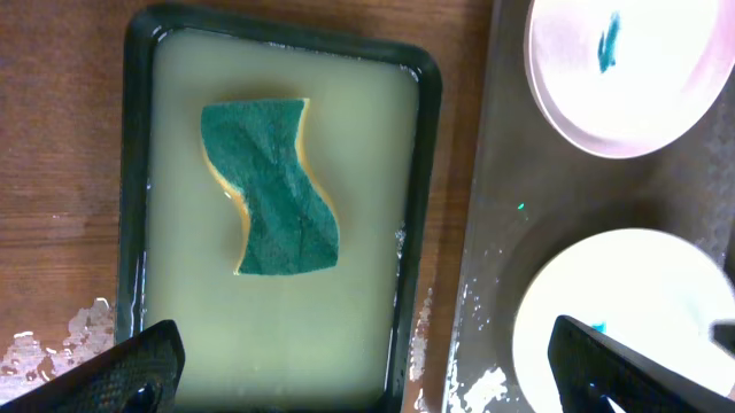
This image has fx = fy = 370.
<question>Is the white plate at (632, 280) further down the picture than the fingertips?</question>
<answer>no</answer>
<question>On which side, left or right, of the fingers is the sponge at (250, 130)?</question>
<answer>left</answer>
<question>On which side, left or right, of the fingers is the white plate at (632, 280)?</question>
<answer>right</answer>
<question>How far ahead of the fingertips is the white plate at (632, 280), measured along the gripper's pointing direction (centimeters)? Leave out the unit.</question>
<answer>20.8</answer>
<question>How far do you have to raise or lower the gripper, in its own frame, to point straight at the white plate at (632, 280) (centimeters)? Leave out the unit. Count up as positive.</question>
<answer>-14.0</answer>
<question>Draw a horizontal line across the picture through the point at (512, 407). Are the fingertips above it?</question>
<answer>yes</answer>
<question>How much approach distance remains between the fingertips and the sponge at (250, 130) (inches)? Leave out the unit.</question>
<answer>6.7</answer>
